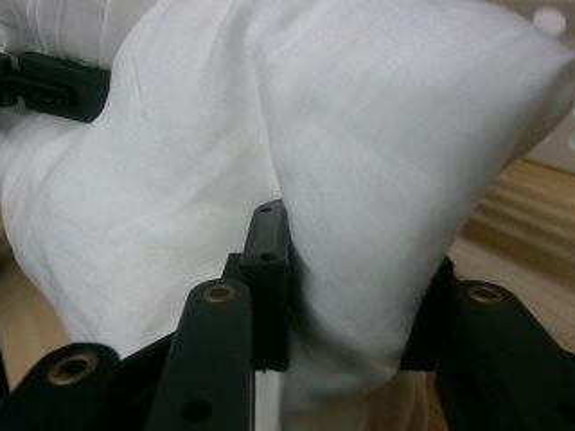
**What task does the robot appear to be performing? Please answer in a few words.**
Handling white fabric

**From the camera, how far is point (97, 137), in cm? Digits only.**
16.4

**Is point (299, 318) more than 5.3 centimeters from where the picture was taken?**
Yes

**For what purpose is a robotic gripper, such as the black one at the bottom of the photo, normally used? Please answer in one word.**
Grasping

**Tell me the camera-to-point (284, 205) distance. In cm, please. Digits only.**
9.8

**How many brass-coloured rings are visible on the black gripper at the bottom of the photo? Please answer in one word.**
Three

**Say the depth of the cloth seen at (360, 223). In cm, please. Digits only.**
7.5

